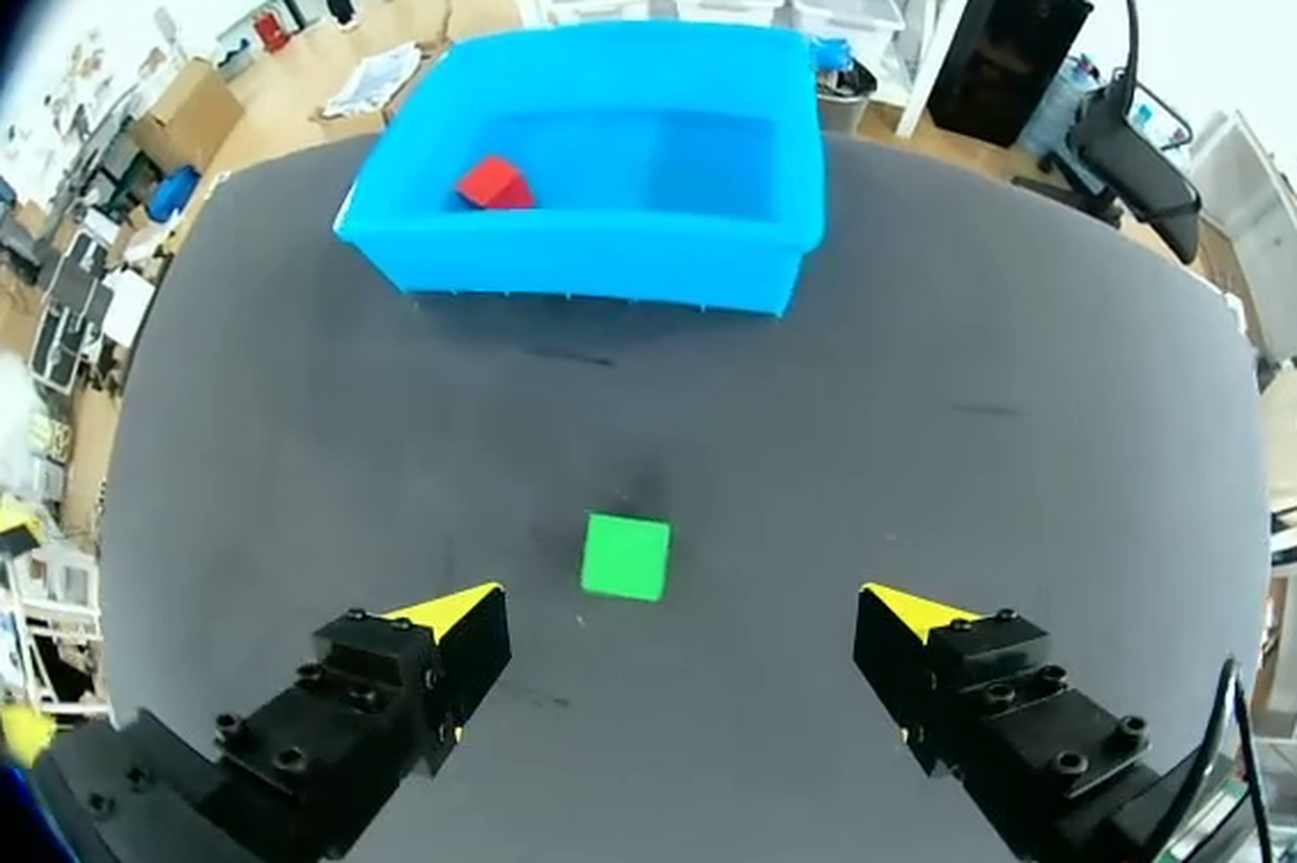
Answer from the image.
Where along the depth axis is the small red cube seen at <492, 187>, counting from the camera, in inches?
Looks like 8.6 in.
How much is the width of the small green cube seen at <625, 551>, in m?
Approximately 0.032 m.
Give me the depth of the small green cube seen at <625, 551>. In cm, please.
Depth: 17.3 cm.
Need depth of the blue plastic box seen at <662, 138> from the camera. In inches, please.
I'd say 10.3 in.
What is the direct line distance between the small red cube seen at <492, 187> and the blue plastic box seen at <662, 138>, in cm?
It's about 10.9 cm.
